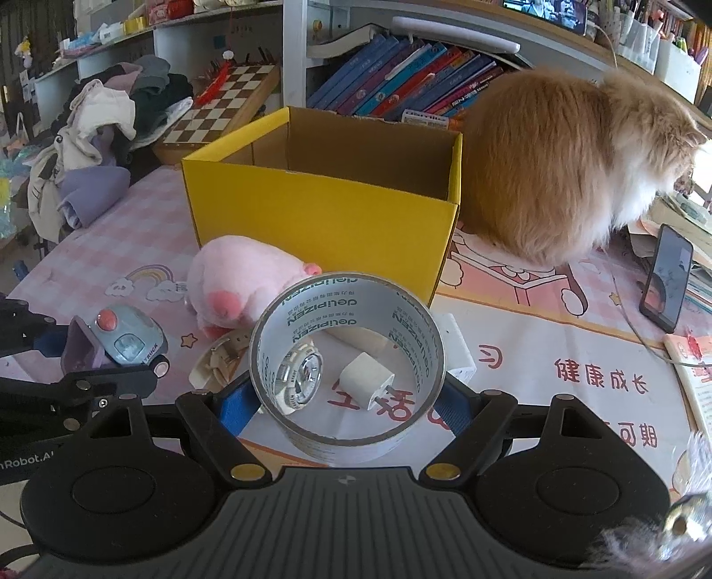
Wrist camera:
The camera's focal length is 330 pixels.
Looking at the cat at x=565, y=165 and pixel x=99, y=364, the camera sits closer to pixel x=99, y=364.
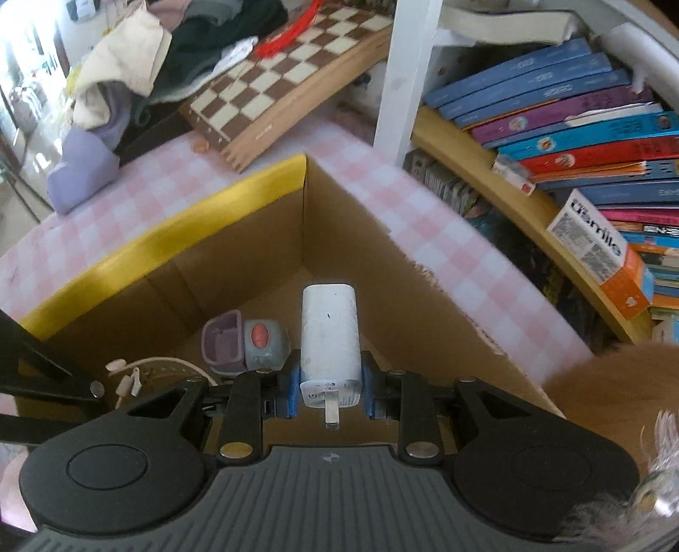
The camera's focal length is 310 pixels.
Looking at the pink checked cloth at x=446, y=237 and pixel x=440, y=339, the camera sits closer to pixel x=440, y=339.
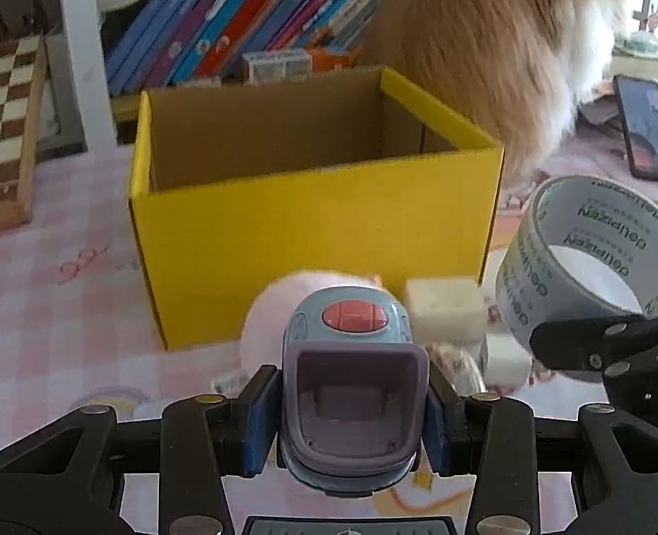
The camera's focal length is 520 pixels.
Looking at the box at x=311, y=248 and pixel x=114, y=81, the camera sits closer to the box at x=311, y=248.
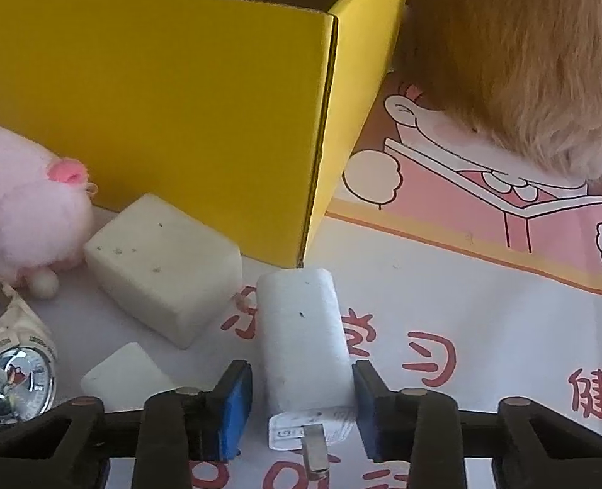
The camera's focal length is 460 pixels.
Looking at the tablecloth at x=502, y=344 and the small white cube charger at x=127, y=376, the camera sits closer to the small white cube charger.
